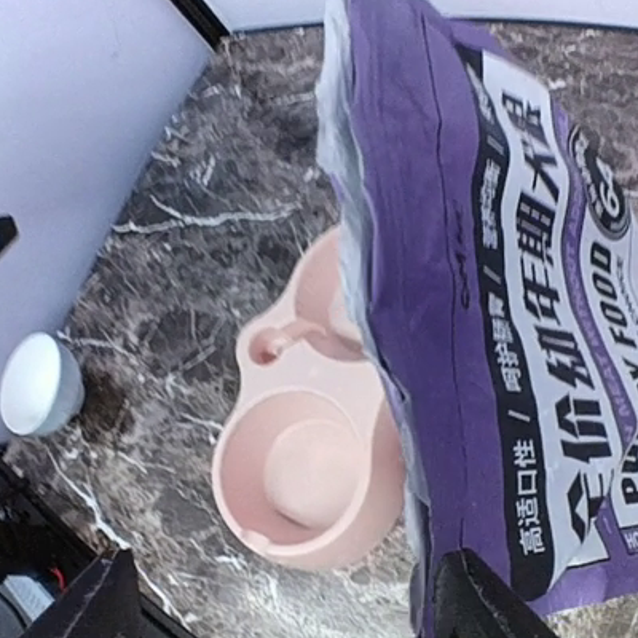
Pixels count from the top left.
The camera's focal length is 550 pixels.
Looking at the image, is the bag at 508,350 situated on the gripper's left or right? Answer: Should be right.
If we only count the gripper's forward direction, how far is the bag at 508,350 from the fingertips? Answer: 8.5 cm or so.
